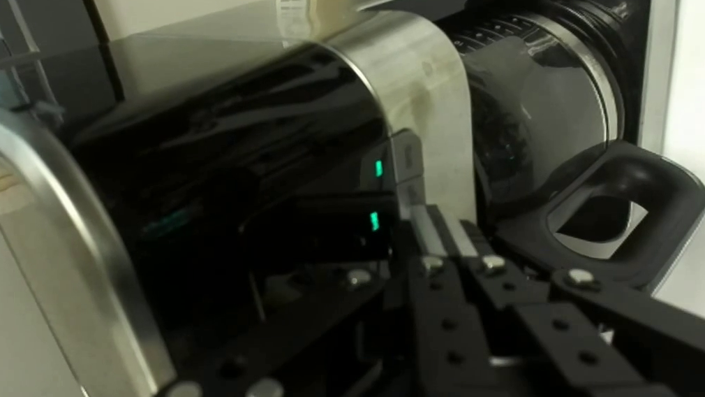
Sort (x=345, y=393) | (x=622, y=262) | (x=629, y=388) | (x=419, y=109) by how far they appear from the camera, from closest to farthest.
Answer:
(x=629, y=388)
(x=345, y=393)
(x=419, y=109)
(x=622, y=262)

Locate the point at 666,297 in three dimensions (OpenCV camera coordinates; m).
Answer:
(0.240, 0.076, 0.400)

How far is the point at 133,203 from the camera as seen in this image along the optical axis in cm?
11.2

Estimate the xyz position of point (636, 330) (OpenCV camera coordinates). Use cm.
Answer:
(6.0, 2.8, 11.0)

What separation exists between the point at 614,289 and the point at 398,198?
0.220 feet

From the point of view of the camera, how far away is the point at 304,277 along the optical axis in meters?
0.147

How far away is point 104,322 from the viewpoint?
4.48 inches

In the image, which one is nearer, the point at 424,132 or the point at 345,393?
the point at 345,393

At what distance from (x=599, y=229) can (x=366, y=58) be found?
0.224 m

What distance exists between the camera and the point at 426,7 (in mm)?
240

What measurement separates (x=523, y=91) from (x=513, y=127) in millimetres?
24

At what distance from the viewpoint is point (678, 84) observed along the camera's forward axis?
0.336 m

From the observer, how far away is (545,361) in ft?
0.307

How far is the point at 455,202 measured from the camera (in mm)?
188

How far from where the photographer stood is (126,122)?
12.2 cm

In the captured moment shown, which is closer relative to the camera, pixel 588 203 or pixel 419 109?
pixel 419 109

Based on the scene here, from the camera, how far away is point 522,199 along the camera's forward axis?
0.884ft

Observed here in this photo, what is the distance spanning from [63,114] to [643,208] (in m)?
0.301

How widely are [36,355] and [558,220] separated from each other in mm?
409

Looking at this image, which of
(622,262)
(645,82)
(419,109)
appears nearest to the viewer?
(419,109)

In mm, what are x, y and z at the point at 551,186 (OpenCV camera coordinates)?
(107, -6, 279)

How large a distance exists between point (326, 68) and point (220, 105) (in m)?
0.036

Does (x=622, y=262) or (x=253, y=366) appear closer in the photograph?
(x=253, y=366)
